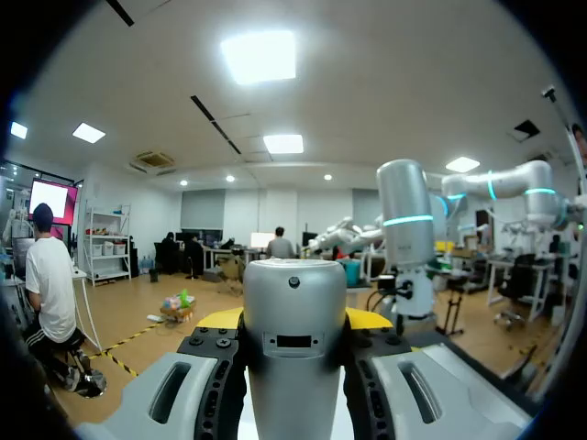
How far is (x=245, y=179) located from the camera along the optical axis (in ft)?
14.73

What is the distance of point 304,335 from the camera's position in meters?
0.07

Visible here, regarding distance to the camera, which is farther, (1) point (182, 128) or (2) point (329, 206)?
(2) point (329, 206)

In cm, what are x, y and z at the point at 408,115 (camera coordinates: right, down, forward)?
(142.2, -143.6, 191.1)

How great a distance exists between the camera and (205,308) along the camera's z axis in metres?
2.49

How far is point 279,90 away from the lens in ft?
5.60

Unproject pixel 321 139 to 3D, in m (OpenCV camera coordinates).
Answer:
(0.365, -1.379, 2.840)

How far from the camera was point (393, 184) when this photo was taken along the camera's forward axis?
307 mm

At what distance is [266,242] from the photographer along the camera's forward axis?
463.9cm

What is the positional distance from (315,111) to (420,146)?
190.8cm

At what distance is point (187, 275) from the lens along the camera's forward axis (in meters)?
4.37

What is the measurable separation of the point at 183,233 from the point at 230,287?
7.780 feet

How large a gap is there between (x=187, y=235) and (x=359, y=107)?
501.4 cm

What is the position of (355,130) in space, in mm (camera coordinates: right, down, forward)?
(829, -1402, 2493)

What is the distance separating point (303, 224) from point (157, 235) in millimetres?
4018

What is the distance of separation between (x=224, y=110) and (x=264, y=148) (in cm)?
120.3

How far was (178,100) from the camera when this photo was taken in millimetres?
1580

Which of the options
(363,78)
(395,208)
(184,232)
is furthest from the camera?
(184,232)

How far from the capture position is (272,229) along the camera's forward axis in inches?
192.77

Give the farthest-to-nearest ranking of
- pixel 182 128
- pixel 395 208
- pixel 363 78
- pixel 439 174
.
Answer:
pixel 439 174 > pixel 182 128 > pixel 363 78 > pixel 395 208

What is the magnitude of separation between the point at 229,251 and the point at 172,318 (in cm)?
269.9

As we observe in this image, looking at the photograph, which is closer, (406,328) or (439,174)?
(406,328)

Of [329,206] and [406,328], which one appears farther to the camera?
[329,206]
